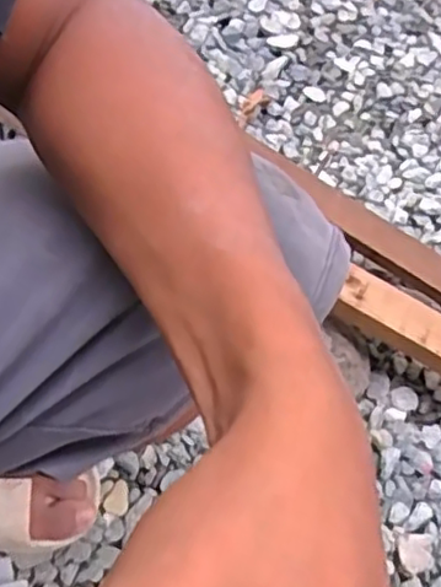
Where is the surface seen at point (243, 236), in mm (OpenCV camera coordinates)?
(7, -17, 218)

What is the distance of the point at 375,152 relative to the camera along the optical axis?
0.935 metres

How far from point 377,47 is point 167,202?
0.876 metres

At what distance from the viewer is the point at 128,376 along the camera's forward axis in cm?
32.2

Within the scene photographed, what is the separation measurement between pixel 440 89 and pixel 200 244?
86.3cm

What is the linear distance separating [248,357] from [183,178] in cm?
7.6

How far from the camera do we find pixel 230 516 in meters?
0.152

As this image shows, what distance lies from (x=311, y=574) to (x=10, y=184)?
26.1 centimetres

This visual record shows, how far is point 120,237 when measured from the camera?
0.255m

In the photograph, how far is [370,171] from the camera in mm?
910

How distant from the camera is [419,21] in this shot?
3.429 ft

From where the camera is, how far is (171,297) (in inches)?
8.99

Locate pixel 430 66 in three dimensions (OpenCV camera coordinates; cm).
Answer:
(29.0, -31.4, 99.5)

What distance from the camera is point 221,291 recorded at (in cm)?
20.9

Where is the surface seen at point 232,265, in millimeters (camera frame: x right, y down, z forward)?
(4, -8, 210)

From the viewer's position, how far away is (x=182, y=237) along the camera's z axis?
22.7cm
